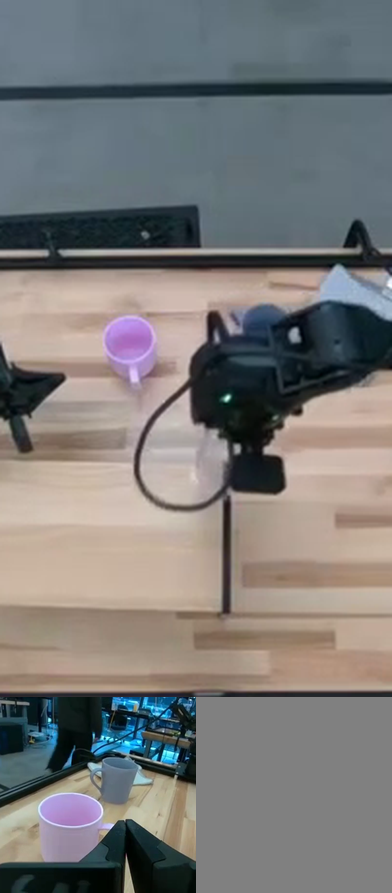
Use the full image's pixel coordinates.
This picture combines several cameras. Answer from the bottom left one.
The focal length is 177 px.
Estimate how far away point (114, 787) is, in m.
0.42
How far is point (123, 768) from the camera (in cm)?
46.6
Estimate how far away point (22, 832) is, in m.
0.31
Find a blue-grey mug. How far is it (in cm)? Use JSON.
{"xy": [117, 778], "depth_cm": 40.7}
